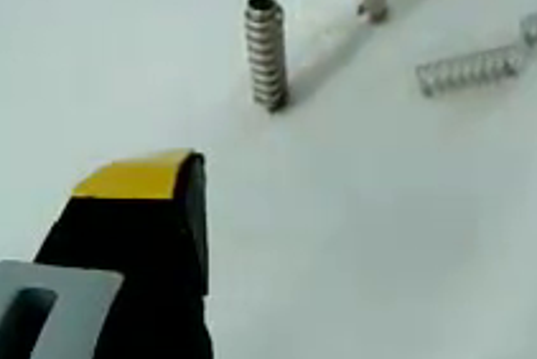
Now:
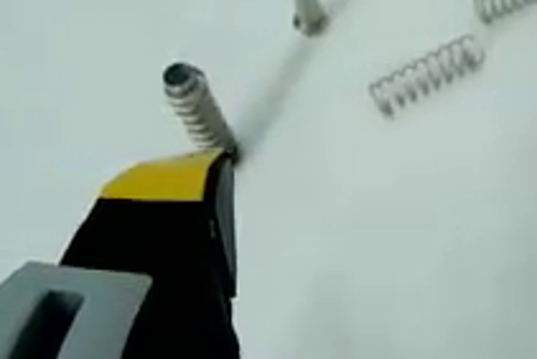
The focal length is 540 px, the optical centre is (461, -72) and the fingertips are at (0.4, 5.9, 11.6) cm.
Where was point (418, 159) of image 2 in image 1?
[452, 138]
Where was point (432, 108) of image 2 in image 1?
[473, 101]
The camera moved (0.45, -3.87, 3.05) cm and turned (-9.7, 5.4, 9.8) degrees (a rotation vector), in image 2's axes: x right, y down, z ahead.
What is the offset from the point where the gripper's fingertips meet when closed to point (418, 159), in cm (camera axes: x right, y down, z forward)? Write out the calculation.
Match in image 1: (452, 138)
Lens distortion: significant, but it mostly cancels in the depth
With the camera's turn undone = (452, 138) rotated by (9.7, -5.4, -9.8) degrees = (429, 42)
Shift in y = 42 - 159 = -117 px
Pixels from centre = 42 - (-72) = 114 px
Depth = (focal length * move down - pixels from centre * move ahead) / shift = (540 * (-3.87) - 114 * 3.05) / (-117) = (-2089.8 - 347.7) / (-117) = -2437.5 / (-117) = 20.8 cm
Right of the camera ≈ -1.8 cm
Down from the camera ≈ 9.5 cm
From the fingertips = (right, down, depth) - fingertips = (-1.8, 9.5, 20.8) - (0.4, 5.9, 11.6) = (-2.2, 3.6, 9.2) cm
Between the fingers? no
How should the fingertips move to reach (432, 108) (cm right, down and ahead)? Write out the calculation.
Match in image 1: (473, 101)
Lens distortion: small
With the camera's turn undone = (473, 101) rotated by (9.7, -5.4, -9.8) degrees = (443, 5)
Shift in y = 5 - 108 = -103 px
Pixels from centre = 5 - (-72) = 77 px
Depth = (focal length * move down - pixels from centre * move ahead) / shift = (540 * (-3.87) - 77 * 3.05) / (-103) = (-2089.8 - 234.85) / (-103) = -2324.65 / (-103) = 22.6 cm
Right of the camera ≈ -1.2 cm
Down from the camera ≈ 7.8 cm
From the fingertips = (right, down, depth) - fingertips = (-1.2, 7.8, 22.6) - (0.4, 5.9, 11.6) = (-1.6, 1.9, 11.0) cm
Between the fingers? no
